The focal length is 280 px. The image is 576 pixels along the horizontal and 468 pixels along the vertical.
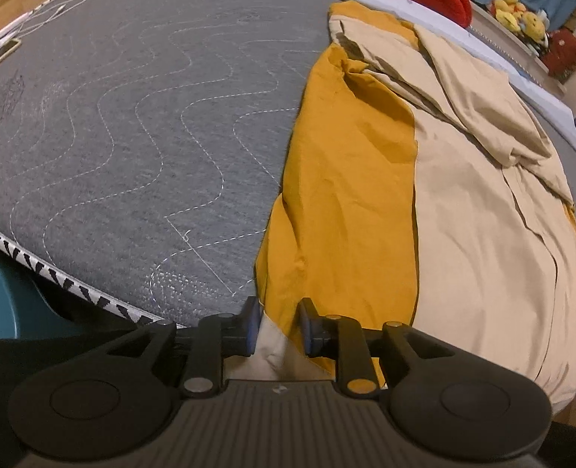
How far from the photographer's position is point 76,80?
0.241 metres

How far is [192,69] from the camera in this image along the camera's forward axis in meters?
0.280

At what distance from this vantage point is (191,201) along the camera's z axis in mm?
196

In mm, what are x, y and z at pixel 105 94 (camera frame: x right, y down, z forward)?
(-207, -160, 235)

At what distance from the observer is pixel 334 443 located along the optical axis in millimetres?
42

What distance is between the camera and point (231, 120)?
9.70 inches

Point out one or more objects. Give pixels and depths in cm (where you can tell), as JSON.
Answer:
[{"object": "grey quilted mattress", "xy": [139, 136], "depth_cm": 21.6}, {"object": "garment", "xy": [457, 211]}]

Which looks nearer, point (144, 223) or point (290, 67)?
point (144, 223)

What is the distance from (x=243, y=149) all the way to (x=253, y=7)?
0.413 metres

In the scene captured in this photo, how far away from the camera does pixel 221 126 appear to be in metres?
0.240

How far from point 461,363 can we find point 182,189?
0.203m

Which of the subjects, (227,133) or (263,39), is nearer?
(227,133)

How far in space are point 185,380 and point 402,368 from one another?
0.060 m

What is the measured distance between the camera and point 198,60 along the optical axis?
0.958ft

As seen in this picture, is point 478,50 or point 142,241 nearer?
point 142,241

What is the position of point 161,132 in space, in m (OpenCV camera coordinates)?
(-0.115, -0.093, 0.223)

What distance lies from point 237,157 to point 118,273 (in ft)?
0.434

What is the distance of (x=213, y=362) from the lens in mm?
69
